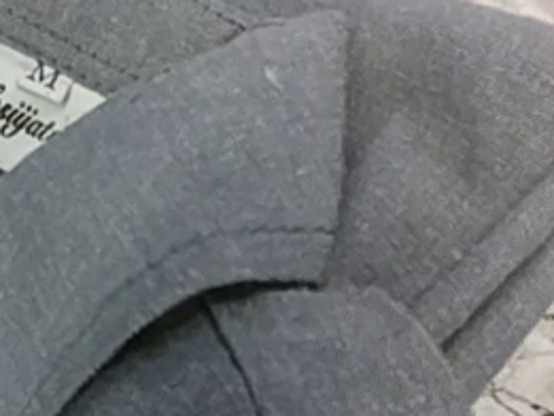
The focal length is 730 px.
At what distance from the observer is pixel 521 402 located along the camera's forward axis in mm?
201

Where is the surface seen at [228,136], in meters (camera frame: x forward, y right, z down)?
(0.100, -0.007, -0.010)

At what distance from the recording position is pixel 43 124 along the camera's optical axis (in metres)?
0.134

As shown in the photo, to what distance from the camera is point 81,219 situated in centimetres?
9.7

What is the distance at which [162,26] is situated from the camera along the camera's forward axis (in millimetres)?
140

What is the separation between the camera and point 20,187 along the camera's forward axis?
4.04 inches

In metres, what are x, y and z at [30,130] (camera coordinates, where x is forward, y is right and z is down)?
(0.134, -0.047, -0.015)

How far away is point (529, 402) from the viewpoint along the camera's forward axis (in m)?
0.201

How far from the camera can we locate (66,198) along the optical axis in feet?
0.324

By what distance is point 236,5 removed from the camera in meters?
0.142

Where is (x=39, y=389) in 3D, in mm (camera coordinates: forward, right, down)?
(89, -30, 24)

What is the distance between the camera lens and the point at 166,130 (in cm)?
10.0
